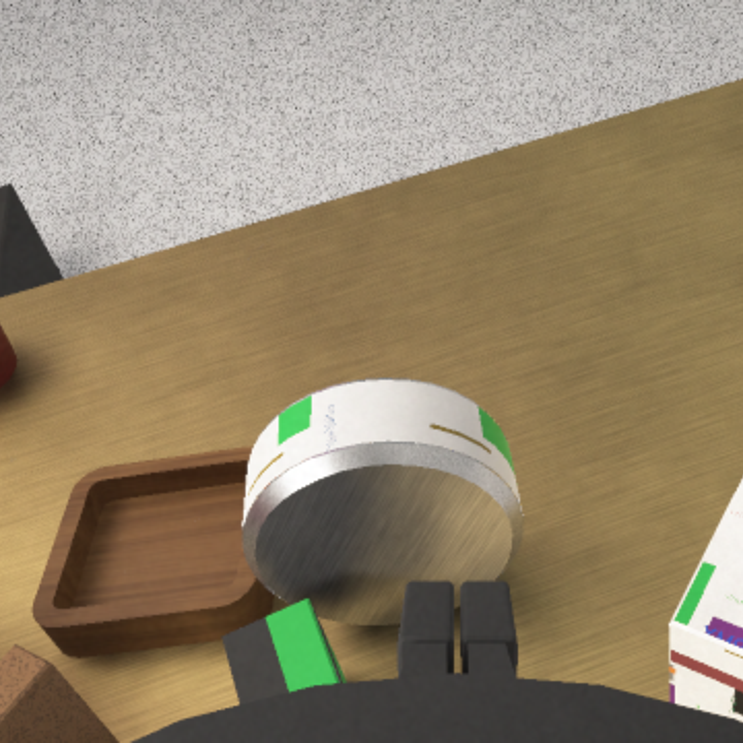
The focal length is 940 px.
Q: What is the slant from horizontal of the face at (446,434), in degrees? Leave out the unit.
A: 37
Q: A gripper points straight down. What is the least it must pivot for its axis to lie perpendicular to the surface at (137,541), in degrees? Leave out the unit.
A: 0
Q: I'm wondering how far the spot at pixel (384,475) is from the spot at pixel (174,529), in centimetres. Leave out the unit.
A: 12.8
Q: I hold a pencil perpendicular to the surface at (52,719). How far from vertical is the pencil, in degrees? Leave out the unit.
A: 90
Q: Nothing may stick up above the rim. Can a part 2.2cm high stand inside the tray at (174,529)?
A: No
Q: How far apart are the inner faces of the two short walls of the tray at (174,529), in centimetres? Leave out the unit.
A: 6.4
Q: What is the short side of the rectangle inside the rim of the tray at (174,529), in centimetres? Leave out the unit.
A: 5.7
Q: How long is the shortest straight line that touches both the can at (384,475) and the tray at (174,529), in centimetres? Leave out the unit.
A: 1.0
